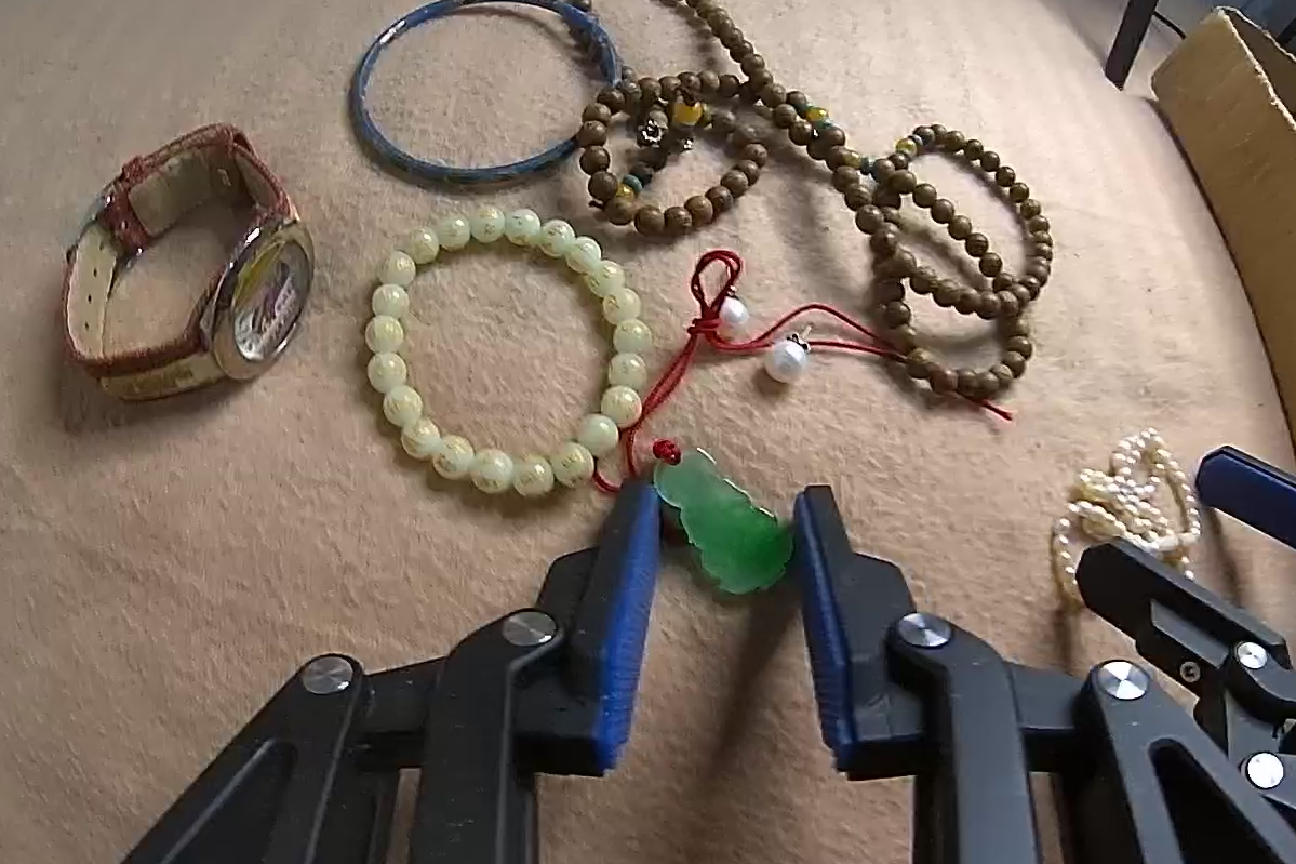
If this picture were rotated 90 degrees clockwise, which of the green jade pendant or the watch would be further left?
the green jade pendant
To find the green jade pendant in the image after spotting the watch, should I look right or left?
right
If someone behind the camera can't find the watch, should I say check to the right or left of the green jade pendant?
left
